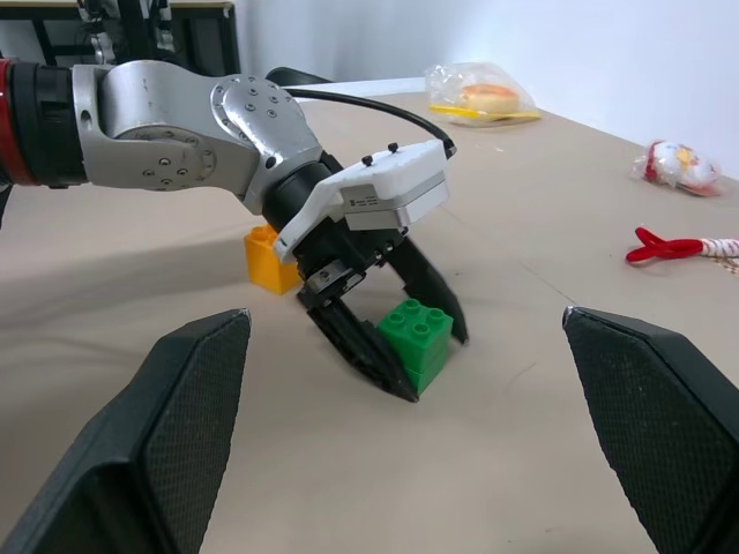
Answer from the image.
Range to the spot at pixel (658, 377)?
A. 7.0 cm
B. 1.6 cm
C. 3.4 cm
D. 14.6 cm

A

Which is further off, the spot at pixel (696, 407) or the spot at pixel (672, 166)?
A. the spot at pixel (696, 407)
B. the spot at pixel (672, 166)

B

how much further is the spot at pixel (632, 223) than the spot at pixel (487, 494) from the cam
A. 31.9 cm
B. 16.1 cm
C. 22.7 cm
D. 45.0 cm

C

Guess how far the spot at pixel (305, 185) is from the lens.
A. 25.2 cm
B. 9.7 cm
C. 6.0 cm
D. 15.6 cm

A

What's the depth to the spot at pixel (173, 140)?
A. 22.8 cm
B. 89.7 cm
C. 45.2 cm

A

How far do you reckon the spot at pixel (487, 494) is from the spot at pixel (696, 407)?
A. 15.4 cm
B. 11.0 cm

A

